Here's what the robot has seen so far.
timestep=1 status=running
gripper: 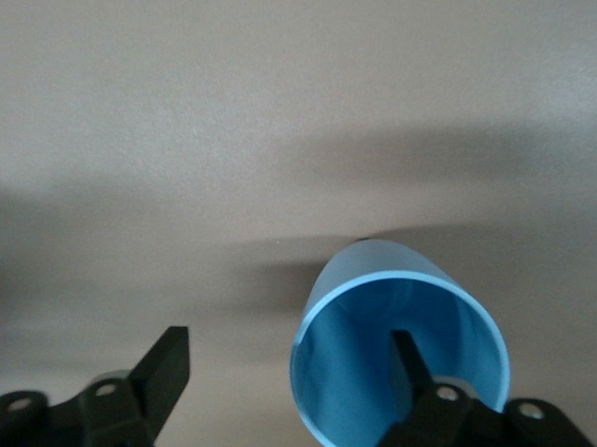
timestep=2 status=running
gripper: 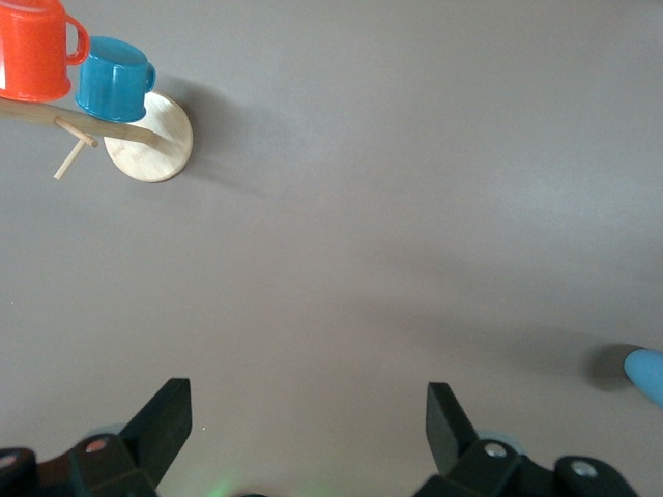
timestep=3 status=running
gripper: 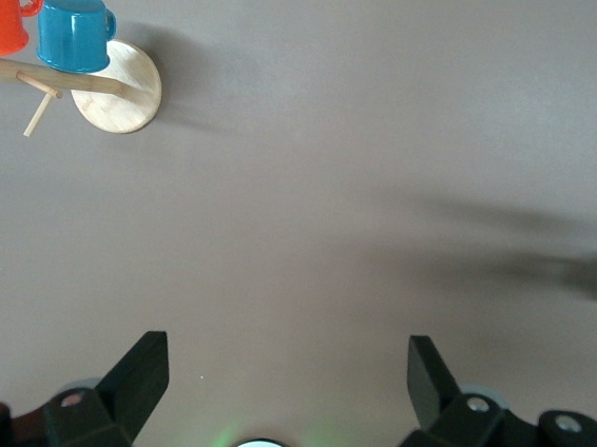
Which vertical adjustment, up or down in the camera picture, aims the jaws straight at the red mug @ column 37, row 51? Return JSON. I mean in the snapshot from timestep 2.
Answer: {"result": "up"}
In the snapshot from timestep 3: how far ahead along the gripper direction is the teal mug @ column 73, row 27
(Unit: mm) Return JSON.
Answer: {"result_mm": 288}
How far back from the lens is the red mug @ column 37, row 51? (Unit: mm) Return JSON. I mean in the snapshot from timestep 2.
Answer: {"result_mm": 318}
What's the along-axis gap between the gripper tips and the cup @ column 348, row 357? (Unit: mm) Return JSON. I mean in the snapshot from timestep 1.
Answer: {"result_mm": 38}
